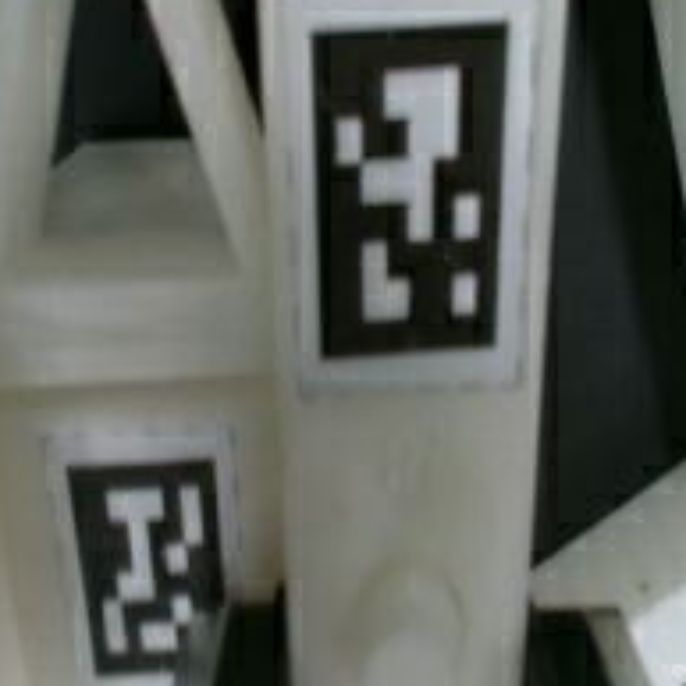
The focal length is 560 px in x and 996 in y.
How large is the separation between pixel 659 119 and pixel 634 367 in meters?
0.044

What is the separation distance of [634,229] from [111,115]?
157 mm

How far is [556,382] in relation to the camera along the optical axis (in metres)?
0.179

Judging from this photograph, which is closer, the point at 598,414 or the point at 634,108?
the point at 634,108

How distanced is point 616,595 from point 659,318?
51 millimetres

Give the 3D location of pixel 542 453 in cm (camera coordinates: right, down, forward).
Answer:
(6.6, 2.1, 18.5)

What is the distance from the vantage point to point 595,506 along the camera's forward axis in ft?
0.617

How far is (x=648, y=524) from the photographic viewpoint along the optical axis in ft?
0.584

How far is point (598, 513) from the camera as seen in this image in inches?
7.43

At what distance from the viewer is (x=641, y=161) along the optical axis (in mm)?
164

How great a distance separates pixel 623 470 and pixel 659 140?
0.062 meters

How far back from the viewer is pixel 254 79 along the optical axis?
0.162 m

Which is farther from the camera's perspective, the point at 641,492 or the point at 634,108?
the point at 641,492

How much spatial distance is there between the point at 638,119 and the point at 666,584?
7.8cm

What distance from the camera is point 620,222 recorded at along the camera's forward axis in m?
0.168

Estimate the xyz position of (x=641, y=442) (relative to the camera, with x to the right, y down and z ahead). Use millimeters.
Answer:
(99, 19, 183)

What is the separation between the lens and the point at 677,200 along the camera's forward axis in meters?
0.166

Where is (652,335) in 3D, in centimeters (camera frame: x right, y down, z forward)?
(9.8, -0.1, 17.5)

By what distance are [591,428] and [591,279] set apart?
0.029m

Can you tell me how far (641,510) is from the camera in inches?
7.17
